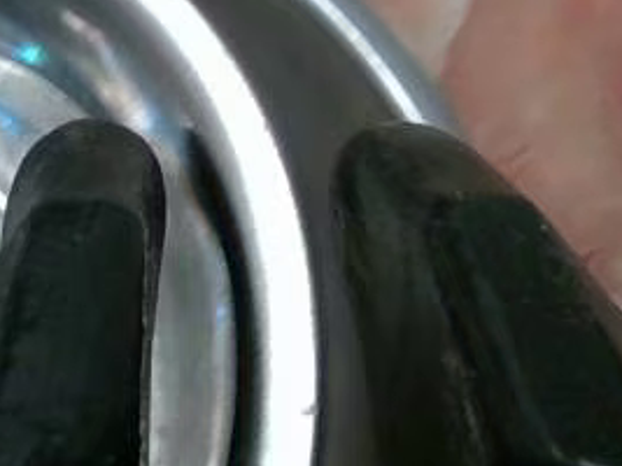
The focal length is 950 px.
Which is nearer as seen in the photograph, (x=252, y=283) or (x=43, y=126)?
(x=252, y=283)

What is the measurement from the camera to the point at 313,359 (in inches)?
3.34

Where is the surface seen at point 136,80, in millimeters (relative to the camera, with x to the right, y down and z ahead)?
(-22, -19, 114)

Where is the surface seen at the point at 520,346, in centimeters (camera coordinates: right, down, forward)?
(1.3, 0.7, 6.6)

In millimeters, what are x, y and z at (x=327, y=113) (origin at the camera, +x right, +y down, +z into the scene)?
(2, -15, 115)

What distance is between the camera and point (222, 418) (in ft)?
0.299

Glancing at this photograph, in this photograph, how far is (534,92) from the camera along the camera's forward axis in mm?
163

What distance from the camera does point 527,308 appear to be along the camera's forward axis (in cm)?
6.8

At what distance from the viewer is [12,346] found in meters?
0.061

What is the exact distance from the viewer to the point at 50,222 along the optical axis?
2.85 inches

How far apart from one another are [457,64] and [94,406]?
0.121 meters

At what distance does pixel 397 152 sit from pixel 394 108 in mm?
35

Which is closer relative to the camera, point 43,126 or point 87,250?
point 87,250

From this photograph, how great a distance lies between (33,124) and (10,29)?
14mm

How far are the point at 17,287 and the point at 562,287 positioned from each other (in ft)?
0.128

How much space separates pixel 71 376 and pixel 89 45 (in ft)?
0.225

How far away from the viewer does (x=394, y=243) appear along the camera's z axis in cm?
7.9

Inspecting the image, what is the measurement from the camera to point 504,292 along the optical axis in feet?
0.227

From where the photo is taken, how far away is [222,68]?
10.4cm

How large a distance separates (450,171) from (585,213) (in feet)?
0.237
